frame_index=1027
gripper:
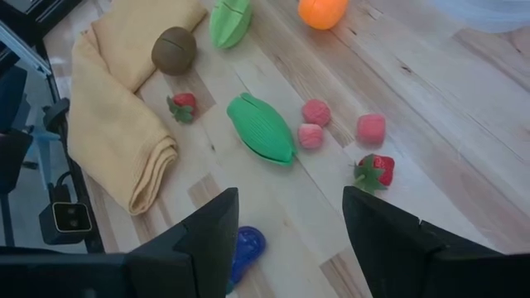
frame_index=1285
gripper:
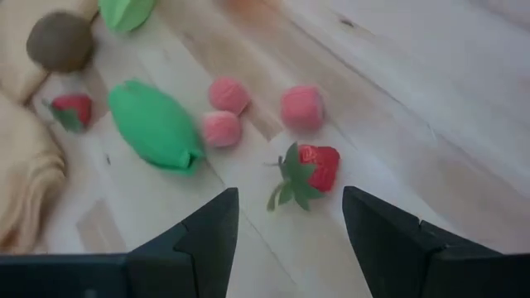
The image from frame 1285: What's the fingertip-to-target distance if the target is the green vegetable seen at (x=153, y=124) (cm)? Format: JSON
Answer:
{"value_cm": 12.2}
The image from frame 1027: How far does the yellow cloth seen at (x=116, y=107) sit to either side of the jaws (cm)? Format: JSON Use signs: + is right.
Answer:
{"right_cm": -22.4}
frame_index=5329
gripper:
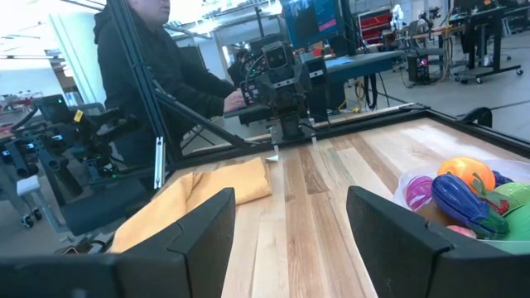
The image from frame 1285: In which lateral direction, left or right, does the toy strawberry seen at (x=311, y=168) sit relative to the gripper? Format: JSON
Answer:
{"value": "right"}
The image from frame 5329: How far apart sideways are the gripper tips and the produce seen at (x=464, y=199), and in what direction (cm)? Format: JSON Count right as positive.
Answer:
{"right_cm": 18.2}
